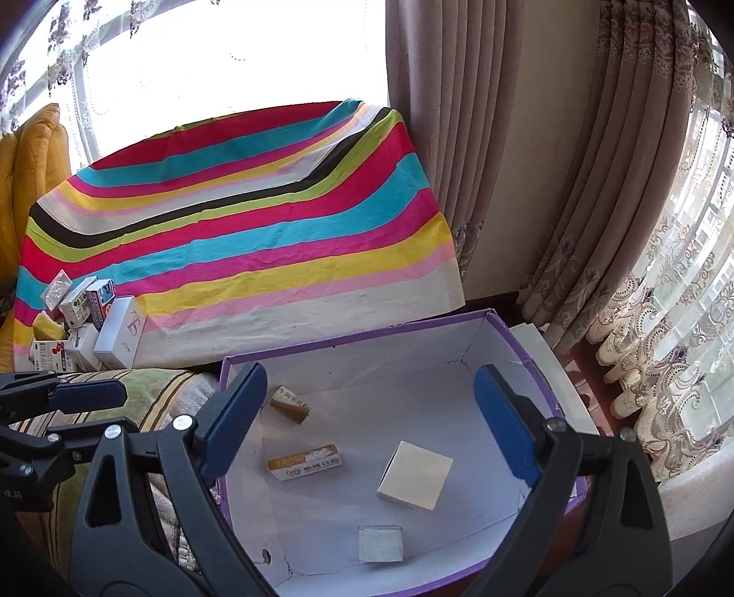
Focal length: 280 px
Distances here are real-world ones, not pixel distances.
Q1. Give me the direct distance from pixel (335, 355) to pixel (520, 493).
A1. 29.0 cm

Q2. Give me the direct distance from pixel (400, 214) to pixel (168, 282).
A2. 35.4 cm

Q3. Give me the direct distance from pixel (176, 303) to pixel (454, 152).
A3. 56.4 cm

